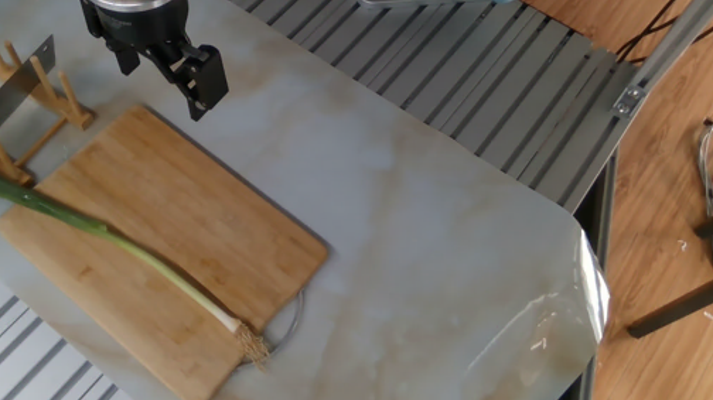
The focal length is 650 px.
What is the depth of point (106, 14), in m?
0.51
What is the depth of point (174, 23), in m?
0.53
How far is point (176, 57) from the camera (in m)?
0.56
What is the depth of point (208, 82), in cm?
55.9
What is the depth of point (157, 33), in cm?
52.5
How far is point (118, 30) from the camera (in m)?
0.52
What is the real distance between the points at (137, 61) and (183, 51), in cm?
12.7
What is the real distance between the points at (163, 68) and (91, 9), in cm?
9.0
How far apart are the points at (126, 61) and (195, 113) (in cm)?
9.3
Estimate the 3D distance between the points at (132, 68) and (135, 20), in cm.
15.7
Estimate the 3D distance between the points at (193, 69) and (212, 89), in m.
0.04
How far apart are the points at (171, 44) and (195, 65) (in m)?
0.03
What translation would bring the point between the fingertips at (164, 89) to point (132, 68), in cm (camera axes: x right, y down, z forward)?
-3.5, -2.2, 1.1
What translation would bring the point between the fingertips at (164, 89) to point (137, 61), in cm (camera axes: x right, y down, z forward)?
-3.0, -3.0, 1.3
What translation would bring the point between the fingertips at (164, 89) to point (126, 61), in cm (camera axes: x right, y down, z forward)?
-3.7, -2.8, -0.3
